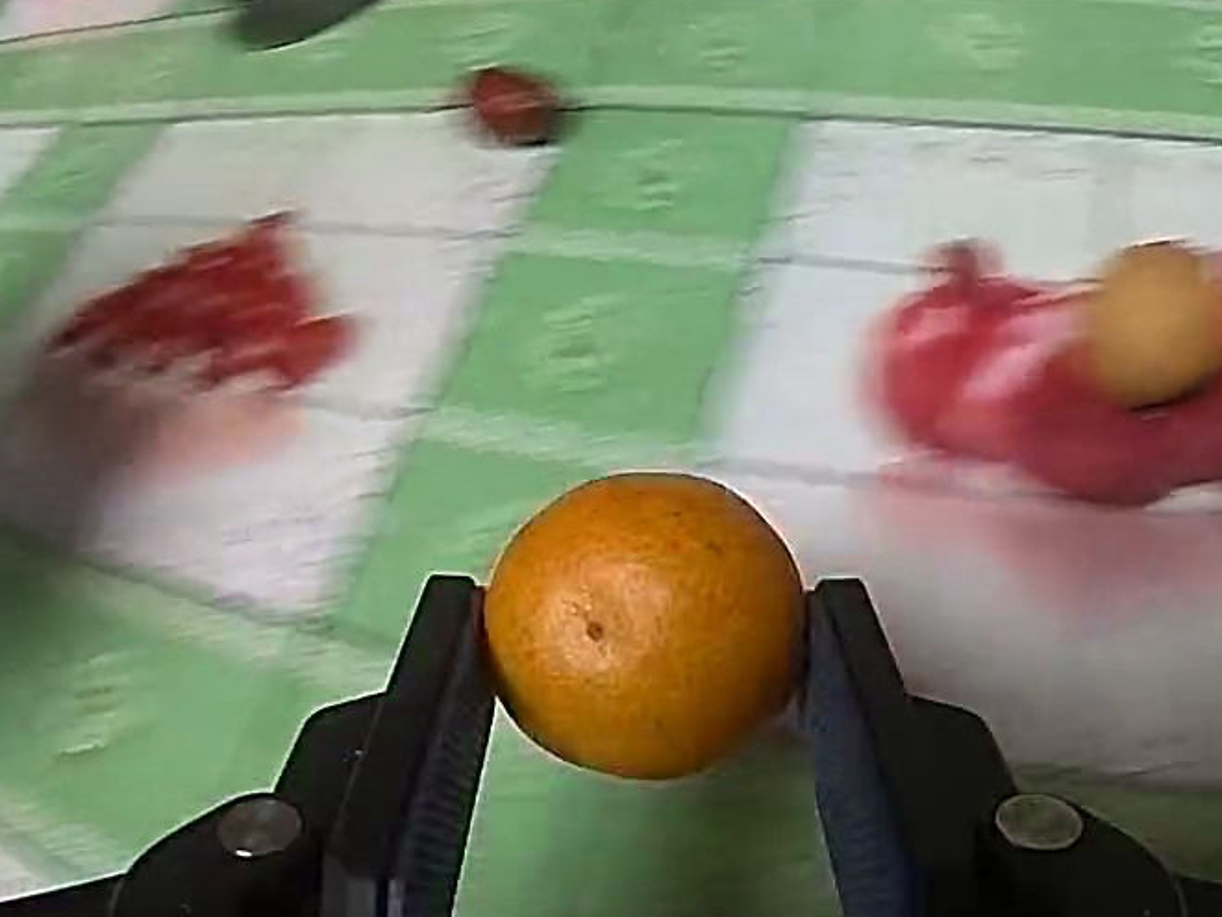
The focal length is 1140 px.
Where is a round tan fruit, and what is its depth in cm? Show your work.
Pixel: (643, 617)
Endpoints: (484, 627), (798, 627)
Size in pixels = 798 - 484 = 314 px
Actual size ~ 3.1 cm
Distance = focal length * actual size / size in pixels = 1140 * 3.1 / 314 = 11.3 cm
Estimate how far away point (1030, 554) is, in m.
0.169
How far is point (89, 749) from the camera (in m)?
0.180
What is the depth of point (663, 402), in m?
0.208
